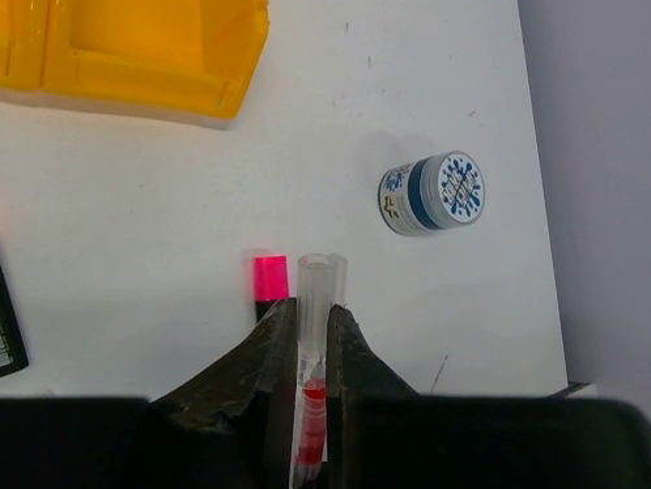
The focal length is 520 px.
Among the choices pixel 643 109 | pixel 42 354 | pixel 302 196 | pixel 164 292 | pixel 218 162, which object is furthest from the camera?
pixel 643 109

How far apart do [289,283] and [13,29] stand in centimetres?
23.7

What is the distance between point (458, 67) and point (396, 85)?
10.4 cm

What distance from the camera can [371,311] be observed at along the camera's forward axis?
0.449 m

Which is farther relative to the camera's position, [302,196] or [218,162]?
[302,196]

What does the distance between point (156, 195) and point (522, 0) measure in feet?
1.891

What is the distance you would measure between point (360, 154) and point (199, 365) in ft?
0.748

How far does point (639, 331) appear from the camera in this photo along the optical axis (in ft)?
1.942

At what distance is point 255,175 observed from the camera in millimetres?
395

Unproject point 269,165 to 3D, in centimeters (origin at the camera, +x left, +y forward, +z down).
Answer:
(4.3, 40.4, -6.1)

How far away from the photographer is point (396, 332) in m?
0.463

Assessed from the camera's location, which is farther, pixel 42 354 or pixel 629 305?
pixel 629 305

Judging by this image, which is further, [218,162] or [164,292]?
[218,162]

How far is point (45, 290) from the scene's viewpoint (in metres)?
0.302

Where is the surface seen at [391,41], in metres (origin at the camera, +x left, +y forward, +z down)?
(-0.064, 0.501, -0.197)

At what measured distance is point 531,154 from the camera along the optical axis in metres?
0.627

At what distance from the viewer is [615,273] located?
610 mm

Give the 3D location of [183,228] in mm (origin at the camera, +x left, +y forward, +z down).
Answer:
(98, 356, -11)

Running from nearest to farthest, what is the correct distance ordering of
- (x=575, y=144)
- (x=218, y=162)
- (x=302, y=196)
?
1. (x=218, y=162)
2. (x=302, y=196)
3. (x=575, y=144)

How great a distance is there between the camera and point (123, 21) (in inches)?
13.56

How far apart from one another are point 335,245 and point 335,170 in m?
0.064

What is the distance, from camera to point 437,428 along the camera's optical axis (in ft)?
0.105

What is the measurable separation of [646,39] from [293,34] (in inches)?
16.16
